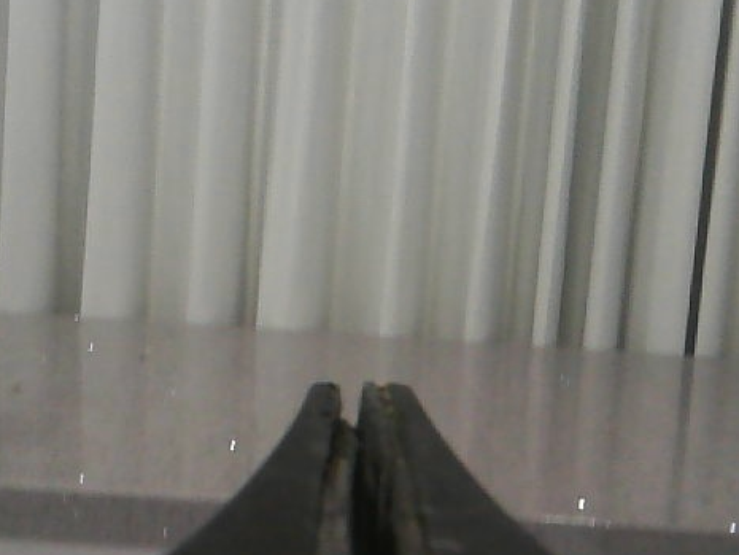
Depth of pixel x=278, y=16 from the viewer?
~117.2 centimeters
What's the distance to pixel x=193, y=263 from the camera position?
~119.7 centimeters
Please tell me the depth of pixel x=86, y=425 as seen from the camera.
~73.2 centimeters
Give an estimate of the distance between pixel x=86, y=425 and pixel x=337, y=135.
~64.3 centimeters
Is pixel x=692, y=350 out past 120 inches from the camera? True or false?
False
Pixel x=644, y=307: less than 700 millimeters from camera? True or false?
False
